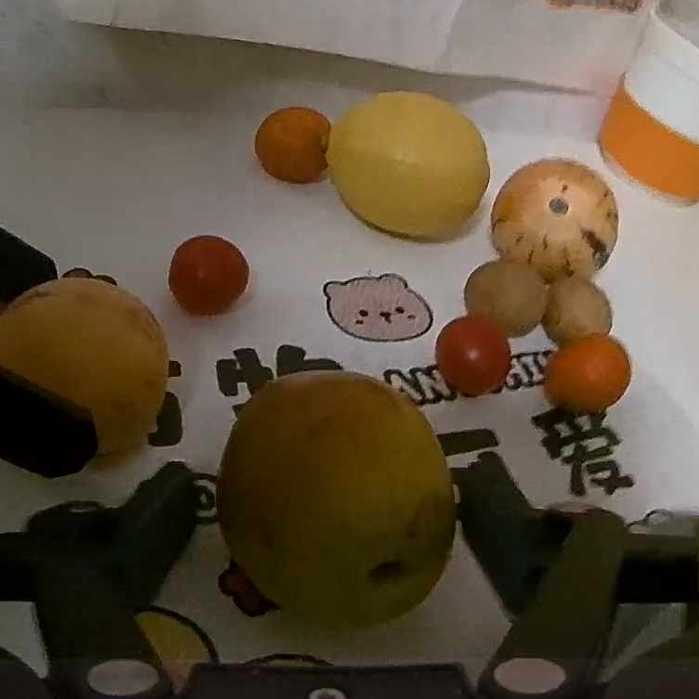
(1) If a person has spotted the marked fruit at (84, 363), is looking leftward in the picture the right advice for finding the larger greenish-yellow fruit at (334, 498)?
(A) no
(B) yes
Solution: (A)
(2) If the picture loses rows of pixels from its top, does the marked fruit at (84, 363) outlast the larger greenish-yellow fruit at (334, 498)?
(A) no
(B) yes
Solution: (A)
(3) If the marked fruit at (84, 363) and the larger greenish-yellow fruit at (334, 498) were packed into a tray keeping their left-to-right order from the photo, which end would the marked fruit at (84, 363) go in, right or left?
(A) right
(B) left
Solution: (B)
